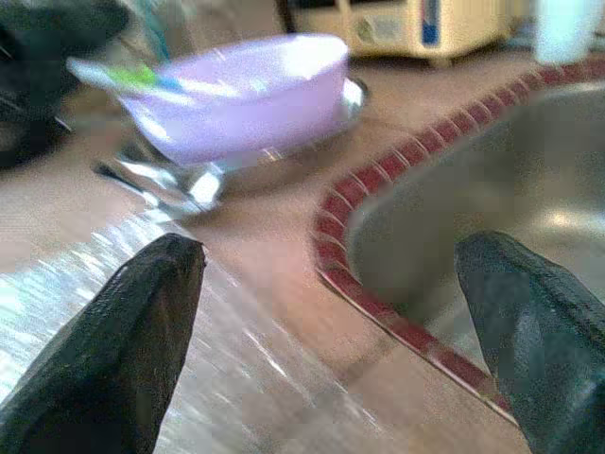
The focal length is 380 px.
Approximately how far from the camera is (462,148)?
0.27 meters

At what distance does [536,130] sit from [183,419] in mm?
339

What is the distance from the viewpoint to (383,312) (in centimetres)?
14.1

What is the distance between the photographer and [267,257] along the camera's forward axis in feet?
0.59

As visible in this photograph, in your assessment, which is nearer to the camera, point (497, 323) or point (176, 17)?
point (497, 323)

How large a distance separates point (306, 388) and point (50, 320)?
13.3 centimetres

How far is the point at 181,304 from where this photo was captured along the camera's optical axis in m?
0.08

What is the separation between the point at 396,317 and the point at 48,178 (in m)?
0.36

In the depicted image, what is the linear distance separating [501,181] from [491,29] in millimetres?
149

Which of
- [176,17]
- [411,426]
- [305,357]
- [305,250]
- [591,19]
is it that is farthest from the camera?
[176,17]

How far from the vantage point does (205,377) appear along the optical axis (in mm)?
132

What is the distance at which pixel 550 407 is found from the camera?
0.07 metres

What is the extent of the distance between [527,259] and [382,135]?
0.681 ft

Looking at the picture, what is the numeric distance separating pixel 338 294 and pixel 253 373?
4.5 cm

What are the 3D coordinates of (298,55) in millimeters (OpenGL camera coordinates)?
(-3, 133, -301)

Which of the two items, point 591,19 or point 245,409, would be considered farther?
point 591,19

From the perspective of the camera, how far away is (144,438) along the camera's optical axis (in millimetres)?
66

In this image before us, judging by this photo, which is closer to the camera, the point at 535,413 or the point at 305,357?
the point at 535,413

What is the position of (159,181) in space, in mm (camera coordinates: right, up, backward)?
(-83, 24, -220)

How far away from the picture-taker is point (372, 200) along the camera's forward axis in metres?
0.23

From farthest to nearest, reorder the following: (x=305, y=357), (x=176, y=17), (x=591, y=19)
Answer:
(x=176, y=17) > (x=591, y=19) > (x=305, y=357)

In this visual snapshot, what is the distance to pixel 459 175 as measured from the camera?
27.9cm

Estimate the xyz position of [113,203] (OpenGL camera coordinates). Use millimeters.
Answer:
(-136, 13, -273)
